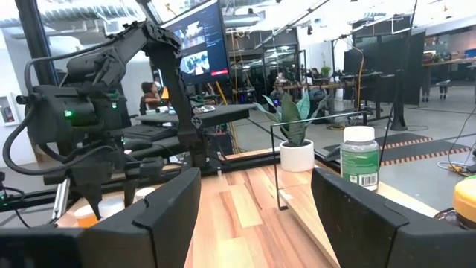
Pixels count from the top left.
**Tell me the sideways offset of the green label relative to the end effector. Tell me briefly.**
8.0 inches right to line up with the green label.

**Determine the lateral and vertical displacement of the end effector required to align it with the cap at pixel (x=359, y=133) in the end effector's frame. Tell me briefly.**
Move the gripper 8.0 inches right and 3.5 inches down.

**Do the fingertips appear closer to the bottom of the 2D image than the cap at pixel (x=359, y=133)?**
Yes.

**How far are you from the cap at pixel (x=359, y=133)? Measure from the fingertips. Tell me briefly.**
Roughly 14.6 inches.

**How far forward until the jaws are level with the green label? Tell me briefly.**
About 10.9 inches, forward only.

